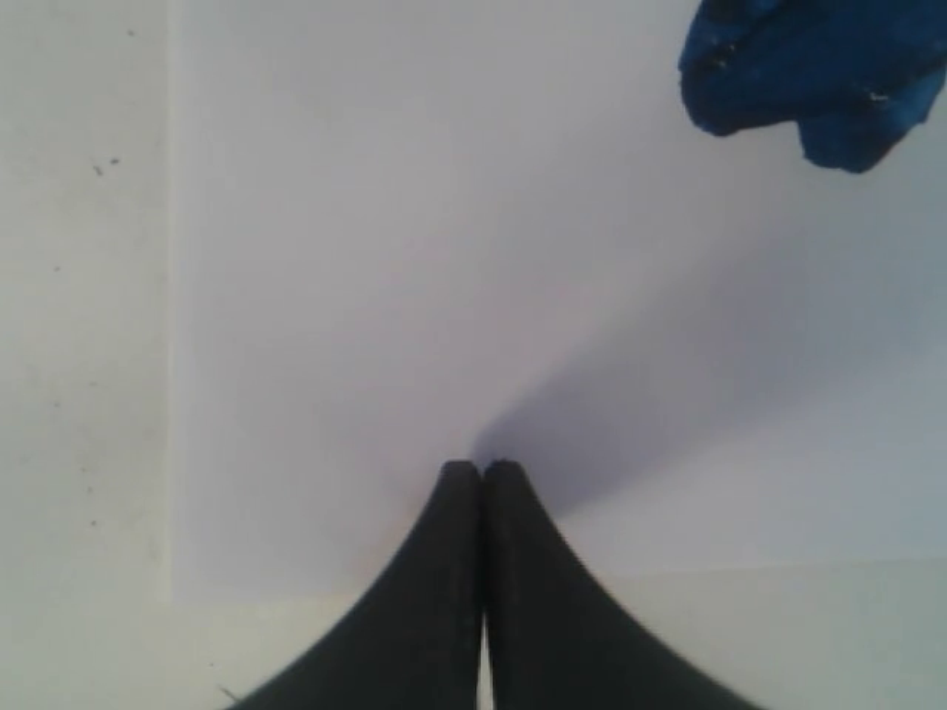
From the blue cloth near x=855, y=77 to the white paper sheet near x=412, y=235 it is 81 millimeters.
